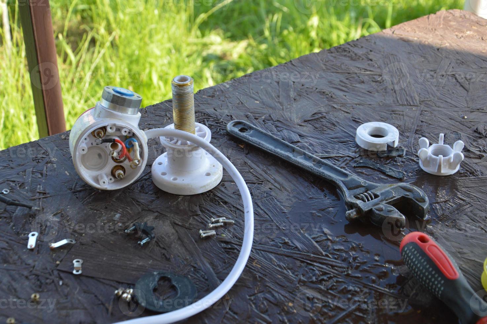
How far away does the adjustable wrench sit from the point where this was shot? ~64.2 centimetres
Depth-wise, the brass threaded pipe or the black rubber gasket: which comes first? the black rubber gasket
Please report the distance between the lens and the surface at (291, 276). ~56.2 centimetres
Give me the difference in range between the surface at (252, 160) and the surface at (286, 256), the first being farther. ~11.3 centimetres
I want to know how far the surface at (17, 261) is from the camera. ~56.6 centimetres
